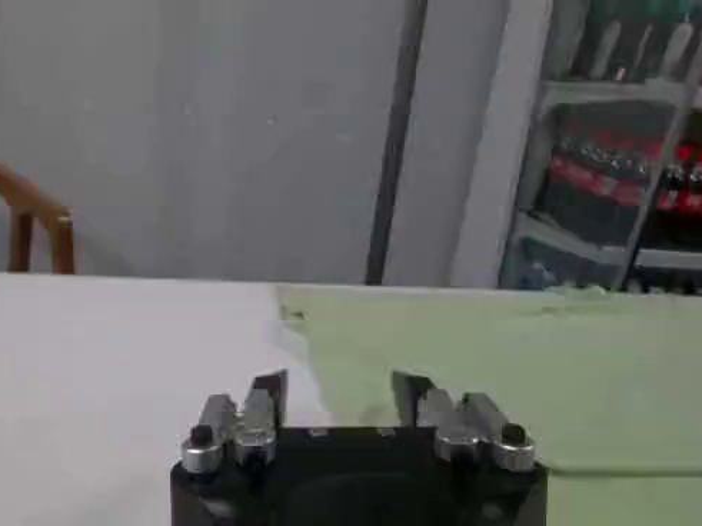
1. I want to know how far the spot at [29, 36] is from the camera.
About 47 in.
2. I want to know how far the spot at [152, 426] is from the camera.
About 10 in.
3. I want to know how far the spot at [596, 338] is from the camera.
About 19 in.
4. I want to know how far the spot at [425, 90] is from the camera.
About 60 in.
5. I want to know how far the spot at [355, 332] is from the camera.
About 16 in.
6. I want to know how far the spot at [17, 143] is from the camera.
About 49 in.
